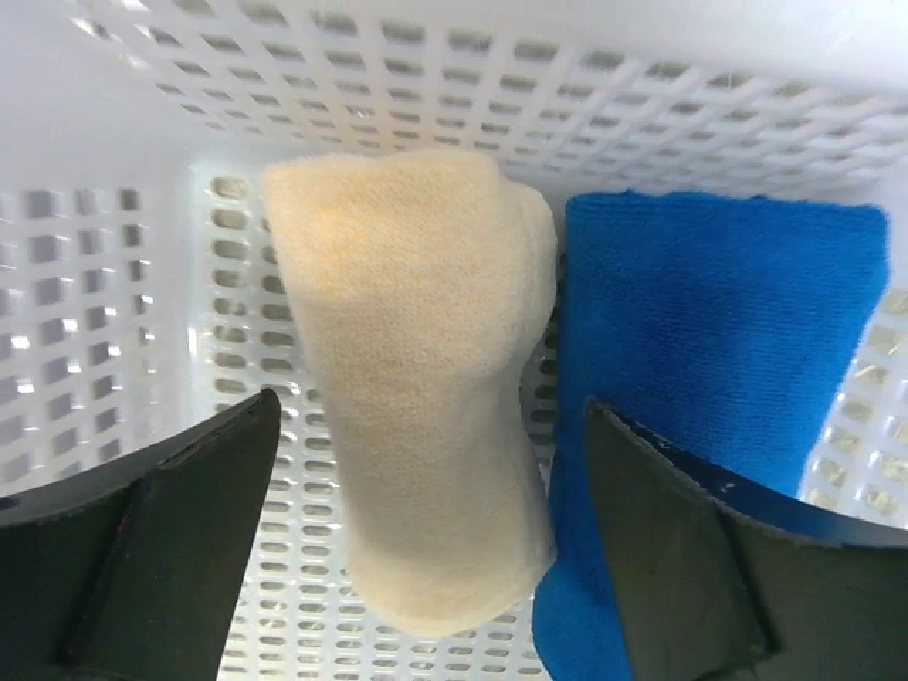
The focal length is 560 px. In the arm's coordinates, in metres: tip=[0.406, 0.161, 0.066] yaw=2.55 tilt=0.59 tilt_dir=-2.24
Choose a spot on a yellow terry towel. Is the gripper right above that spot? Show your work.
Yellow terry towel: at (417, 254)
Spot straight below the gripper: (430, 410)
Error right in the picture ≈ -0.003 m
Error up in the picture ≈ 0.044 m
Picture right, in the arm's axes = (cos(yaw), sin(yaw)) = (cos(2.55), sin(2.55)) = (-0.830, 0.558)
Picture up, in the arm's axes = (-sin(yaw), cos(yaw)) = (-0.558, -0.830)
Move = error right × picture right + error up × picture up = -0.003 × (-0.830, 0.558) + 0.044 × (-0.558, -0.830) = (-0.022, -0.038) m
Goal = tip + move = (0.406, 0.161) + (-0.022, -0.038) = (0.384, 0.123) m
Distance to move = √((-0.022)² + (-0.038)²) = 0.044 m
Lined up (within 0.02 m)? 0.044 ≥ 0.02, so no
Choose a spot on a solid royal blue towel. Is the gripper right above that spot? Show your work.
Solid royal blue towel: at (714, 311)
Spot straight below the gripper: (430, 410)
Error right in the picture ≈ 0.065 m
Error up in the picture ≈ 0.031 m
Picture right, in the arm's axes = (cos(yaw), sin(yaw)) = (cos(2.55), sin(2.55)) = (-0.830, 0.558)
Picture up, in the arm's axes = (-sin(yaw), cos(yaw)) = (-0.558, -0.830)
Move = error right × picture right + error up × picture up = 0.065 × (-0.830, 0.558) + 0.031 × (-0.558, -0.830) = (-0.071, 0.011) m
Goal = tip + move = (0.406, 0.161) + (-0.071, 0.011) = (0.335, 0.172) m
Distance to move = √((-0.071)² + 0.011²) = 0.072 m
Lined up (within 0.02 m)? 0.072 ≥ 0.02, so no
